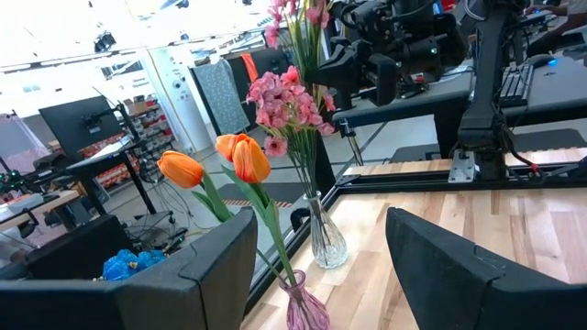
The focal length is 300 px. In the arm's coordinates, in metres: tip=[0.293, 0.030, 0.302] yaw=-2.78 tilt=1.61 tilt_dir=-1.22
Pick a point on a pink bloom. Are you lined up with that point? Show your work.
Pink bloom: at (325, 128)
Going straight down, the gripper lands: below the image
Error right in the image: about 0.022 m
Error up in the image: about 0.321 m
Image right, in the arm's axes = (cos(yaw), sin(yaw)) = (cos(-2.78), sin(-2.78)) = (-0.935, -0.354)
Image up, in the arm's axes = (-sin(yaw), cos(yaw)) = (0.354, -0.935)
Move = error right * image right + error up * image up = 0.022 * (-0.935, -0.354) + 0.321 * (0.354, -0.935) = (0.093, -0.308) m
Target = tip + move = (0.293, 0.030) + (0.093, -0.308) = (0.386, -0.278) m
Length of the move = sqrt(0.093^2 + (-0.308)^2) = 0.322 m
Lined up (within 0.02 m)? 0.322 >= 0.02, so no
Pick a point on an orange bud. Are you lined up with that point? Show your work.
Orange bud: at (180, 168)
Going straight down, the gripper lands: below the image
Error right in the image: about -0.133 m
Error up in the image: about 0.184 m
Image right, in the arm's axes = (cos(yaw), sin(yaw)) = (cos(-2.78), sin(-2.78)) = (-0.935, -0.354)
Image up, in the arm's axes = (-sin(yaw), cos(yaw)) = (0.354, -0.935)
Move = error right * image right + error up * image up = -0.133 * (-0.935, -0.354) + 0.184 * (0.354, -0.935) = (0.189, -0.125) m
Target = tip + move = (0.293, 0.030) + (0.189, -0.125) = (0.482, -0.095) m
Length of the move = sqrt(0.189^2 + (-0.125)^2) = 0.227 m
Lined up (within 0.02 m)? 0.227 >= 0.02, so no
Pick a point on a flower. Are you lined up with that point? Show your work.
Flower: at (276, 143)
Going straight down, the gripper lands: below the image
Error right in the image: about -0.049 m
Error up in the image: about 0.308 m
Image right, in the arm's axes = (cos(yaw), sin(yaw)) = (cos(-2.78), sin(-2.78)) = (-0.935, -0.354)
Image up, in the arm's axes = (-sin(yaw), cos(yaw)) = (0.354, -0.935)
Move = error right * image right + error up * image up = -0.049 * (-0.935, -0.354) + 0.308 * (0.354, -0.935) = (0.155, -0.271) m
Target = tip + move = (0.293, 0.030) + (0.155, -0.271) = (0.448, -0.241) m
Length of the move = sqrt(0.155^2 + (-0.271)^2) = 0.312 m
Lined up (within 0.02 m)? 0.312 >= 0.02, so no
